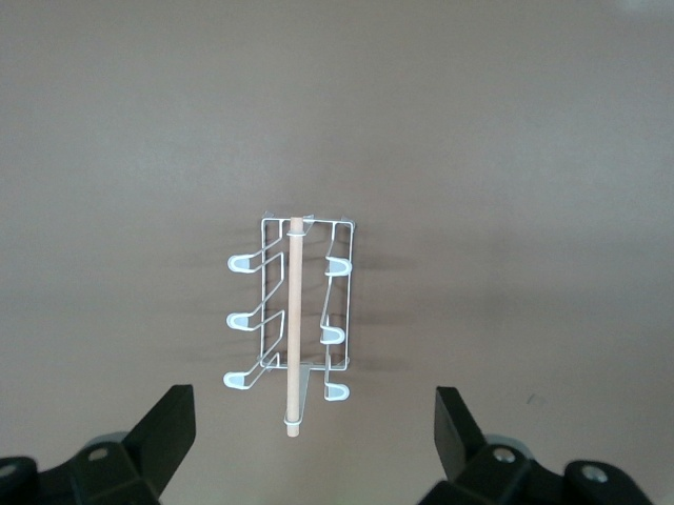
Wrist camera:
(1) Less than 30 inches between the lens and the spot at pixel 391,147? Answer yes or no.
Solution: yes
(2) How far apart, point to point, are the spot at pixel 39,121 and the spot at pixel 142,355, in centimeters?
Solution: Just about 37.2 centimeters.
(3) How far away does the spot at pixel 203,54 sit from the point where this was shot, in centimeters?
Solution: 56.5 centimeters.
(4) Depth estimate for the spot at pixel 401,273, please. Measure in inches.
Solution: The spot at pixel 401,273 sits about 24.1 inches away.
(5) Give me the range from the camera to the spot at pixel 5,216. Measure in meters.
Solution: Depth: 0.599 meters.
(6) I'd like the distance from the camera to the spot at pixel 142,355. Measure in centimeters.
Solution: Depth: 63.2 centimeters.
